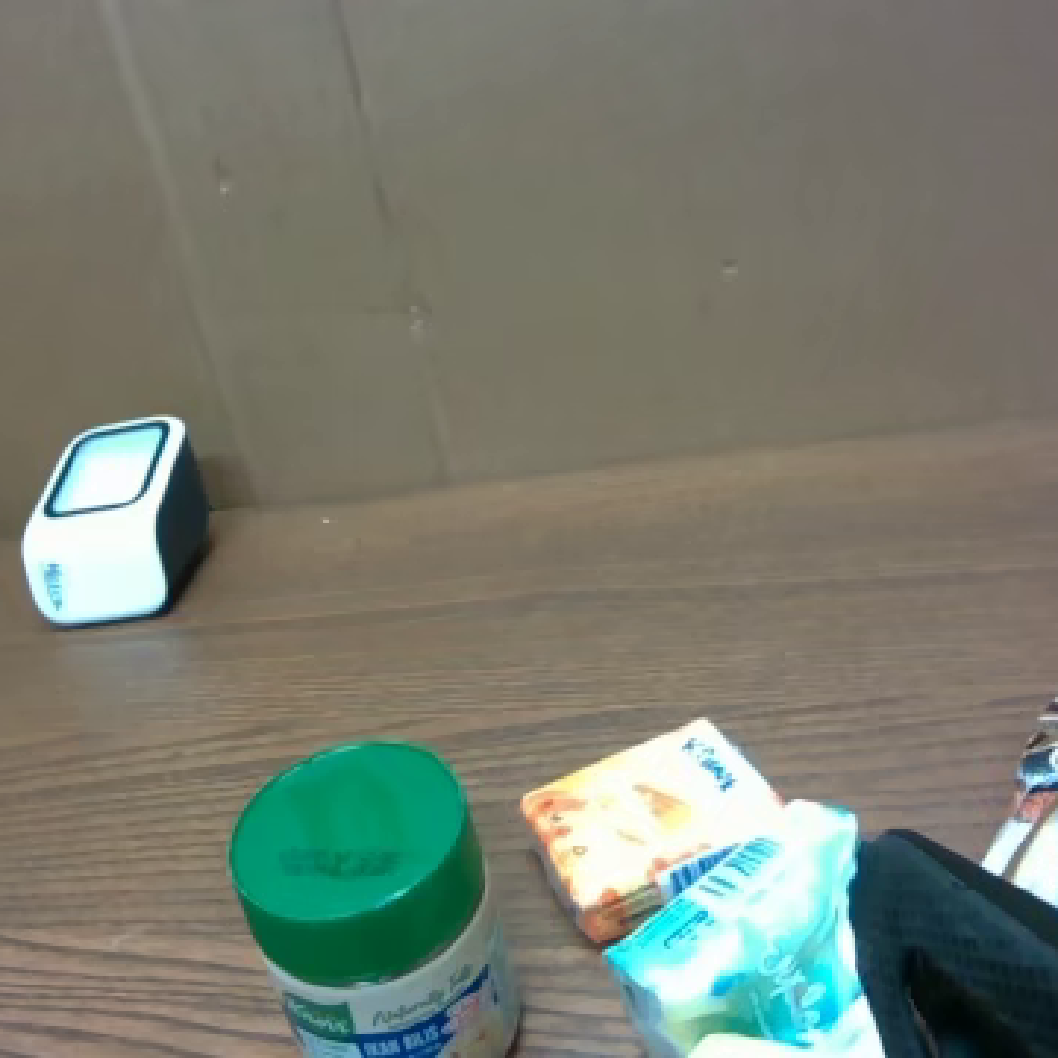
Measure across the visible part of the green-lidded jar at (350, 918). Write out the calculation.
True size ≈ 6.0 cm
Edges: (257, 940), (486, 886)
Size in pixels = √((486 - 257)² + (940 - 886)²) = 235 px
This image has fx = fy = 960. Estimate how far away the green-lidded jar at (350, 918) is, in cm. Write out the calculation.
Distance from the camera = focal length · true size / size in pixels = 960 · 6.0 / 235 = 24.5 cm
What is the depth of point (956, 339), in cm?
53.9
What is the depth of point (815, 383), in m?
0.57
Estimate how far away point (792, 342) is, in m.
0.56
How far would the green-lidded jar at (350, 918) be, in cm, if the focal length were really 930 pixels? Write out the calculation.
Distance from the camera = focal length · true size / size in pixels = 930 · 6.0 / 235 = 23.7 cm
